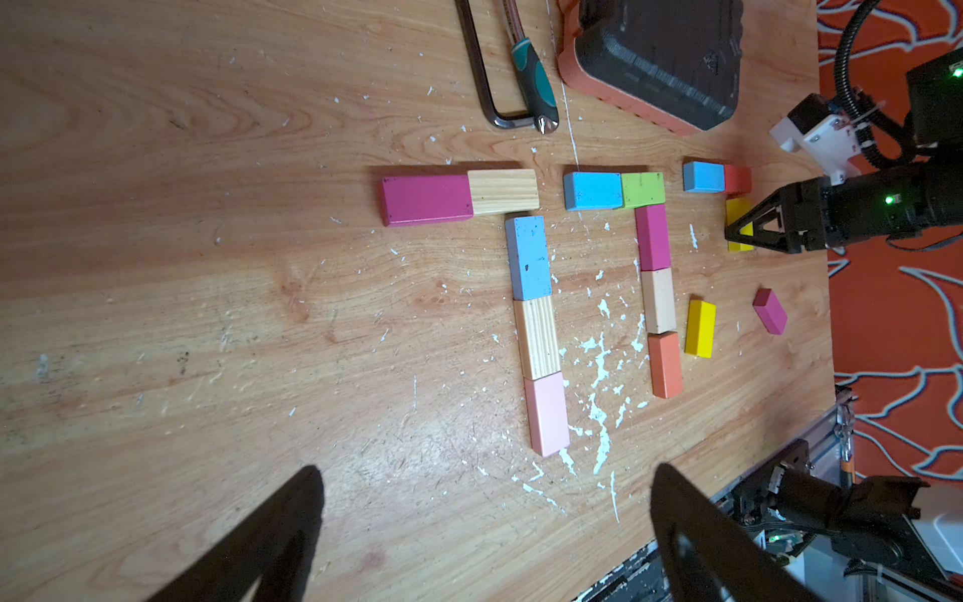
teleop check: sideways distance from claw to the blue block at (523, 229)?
Roughly 2.9 cm right for the blue block at (523, 229).
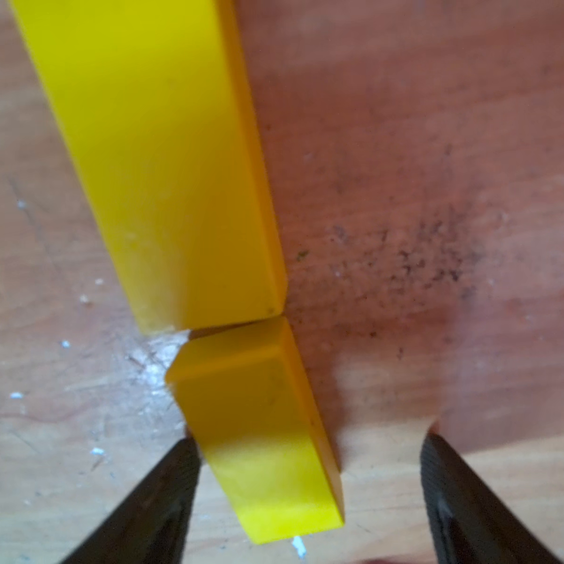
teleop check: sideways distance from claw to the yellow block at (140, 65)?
Roughly 2.8 cm left for the yellow block at (140, 65).
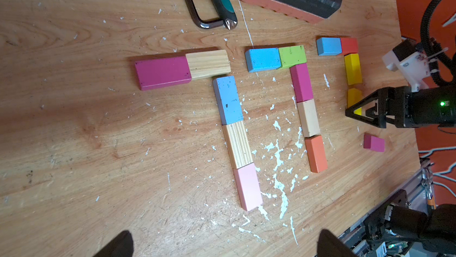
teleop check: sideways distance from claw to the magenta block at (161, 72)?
Roughly 7.4 cm left for the magenta block at (161, 72).
